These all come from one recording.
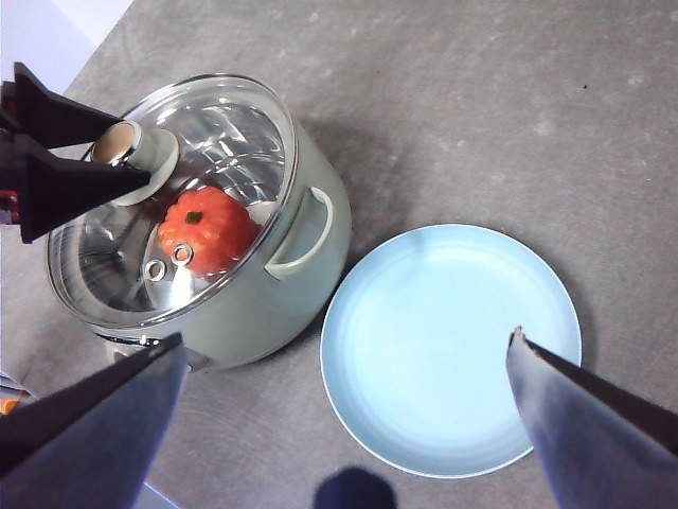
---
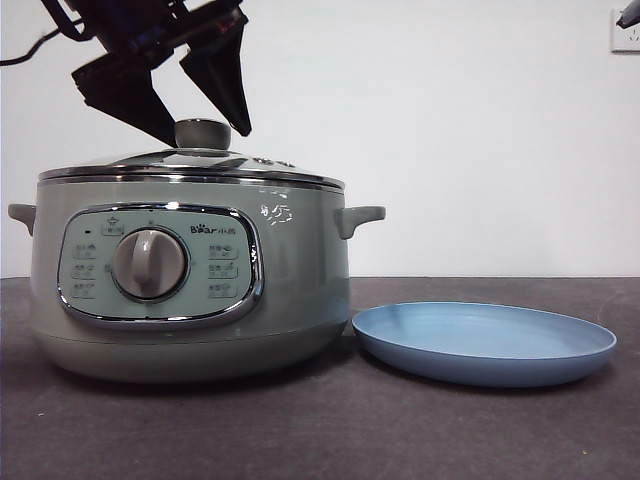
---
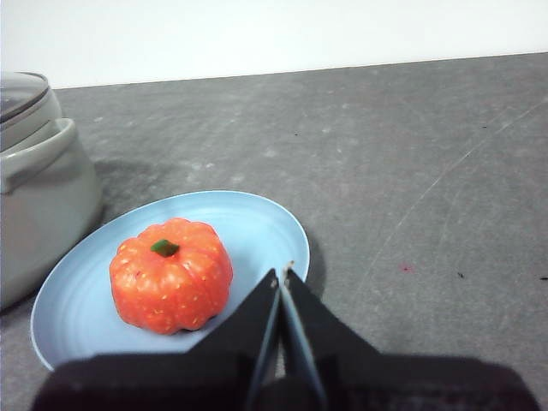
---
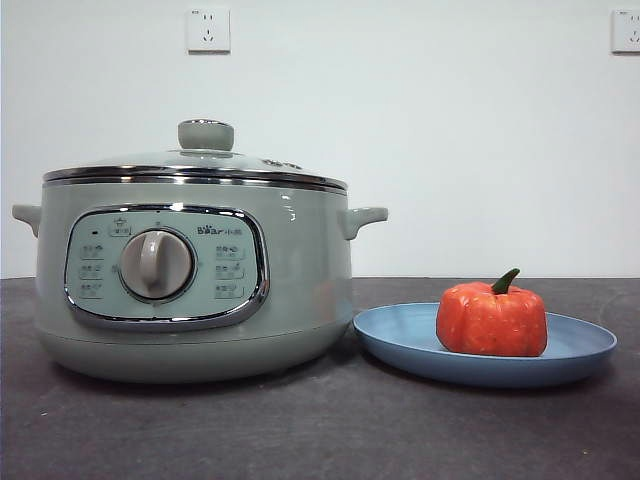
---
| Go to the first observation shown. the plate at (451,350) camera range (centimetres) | 38.5 |
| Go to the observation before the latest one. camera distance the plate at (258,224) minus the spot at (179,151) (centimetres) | -17.6 |
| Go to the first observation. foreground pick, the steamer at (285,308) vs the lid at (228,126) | steamer |
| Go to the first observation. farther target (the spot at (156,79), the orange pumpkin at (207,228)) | spot at (156,79) |
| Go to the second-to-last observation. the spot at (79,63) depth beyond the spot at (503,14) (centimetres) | 23.5 |
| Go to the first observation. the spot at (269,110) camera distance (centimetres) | 40.0 |
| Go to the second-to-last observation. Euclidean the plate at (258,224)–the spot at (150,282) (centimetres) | 12.5 |
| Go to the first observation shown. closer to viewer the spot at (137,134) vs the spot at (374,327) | spot at (137,134) |
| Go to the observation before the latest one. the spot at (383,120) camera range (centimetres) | 50.3 |
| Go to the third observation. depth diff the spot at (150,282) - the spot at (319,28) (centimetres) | -45.9 |
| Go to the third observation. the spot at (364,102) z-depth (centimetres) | 56.4 |
